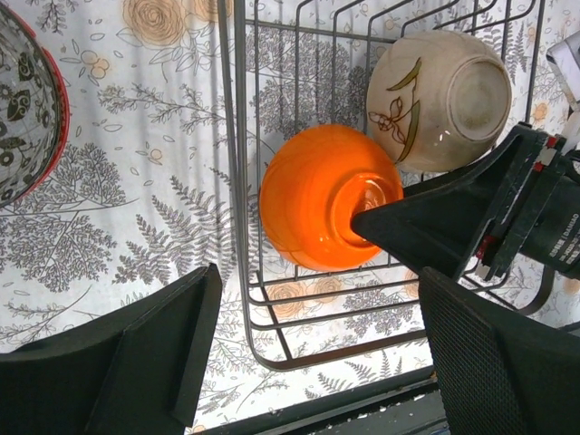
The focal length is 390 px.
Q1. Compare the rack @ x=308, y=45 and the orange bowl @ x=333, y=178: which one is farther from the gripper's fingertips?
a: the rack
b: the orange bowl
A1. a

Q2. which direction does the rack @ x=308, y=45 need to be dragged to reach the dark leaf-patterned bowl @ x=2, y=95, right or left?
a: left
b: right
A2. a

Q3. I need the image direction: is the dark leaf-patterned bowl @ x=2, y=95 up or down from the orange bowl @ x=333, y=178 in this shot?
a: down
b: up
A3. b

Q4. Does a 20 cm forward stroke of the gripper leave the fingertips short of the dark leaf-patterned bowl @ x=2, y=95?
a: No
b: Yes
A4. a

